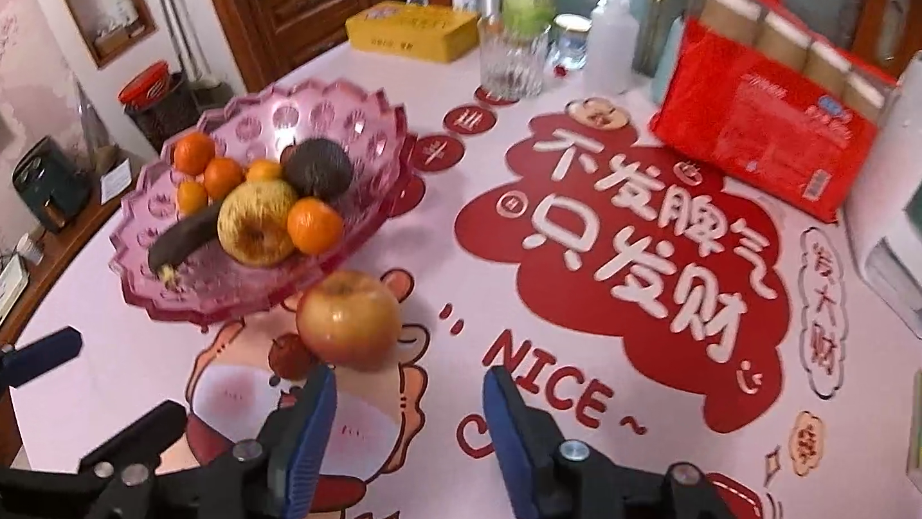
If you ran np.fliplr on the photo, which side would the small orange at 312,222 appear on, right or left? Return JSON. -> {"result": "right"}
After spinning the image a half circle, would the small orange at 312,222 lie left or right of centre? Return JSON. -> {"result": "right"}
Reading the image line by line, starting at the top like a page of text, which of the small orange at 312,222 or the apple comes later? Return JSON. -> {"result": "the apple"}
